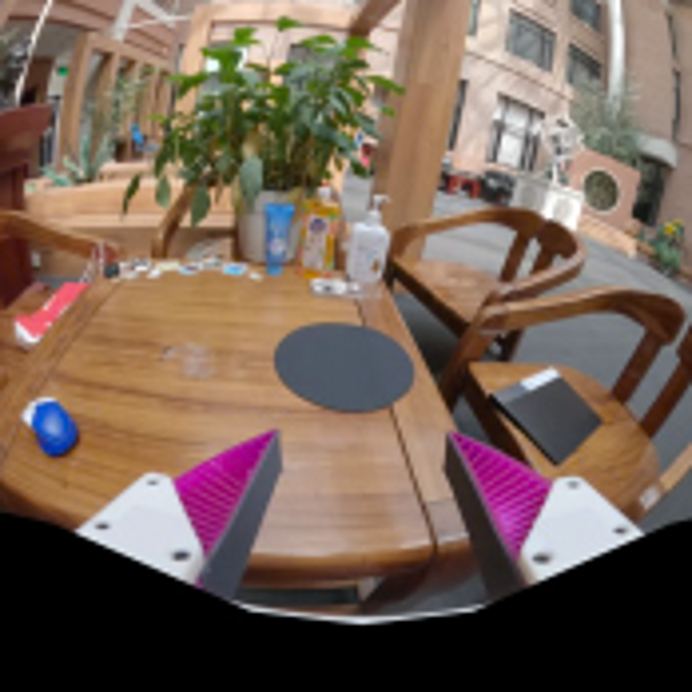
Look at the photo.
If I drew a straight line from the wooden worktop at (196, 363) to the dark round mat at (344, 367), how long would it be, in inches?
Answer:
Around 8.6 inches.
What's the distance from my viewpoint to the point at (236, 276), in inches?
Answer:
Around 28.6 inches.
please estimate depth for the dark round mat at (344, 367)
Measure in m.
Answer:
Around 0.519 metres.
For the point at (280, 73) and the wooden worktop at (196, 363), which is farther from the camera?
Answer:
The point at (280, 73).
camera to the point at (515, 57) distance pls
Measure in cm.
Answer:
Around 447.4 centimetres.
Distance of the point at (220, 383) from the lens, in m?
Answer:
Around 0.450 metres.
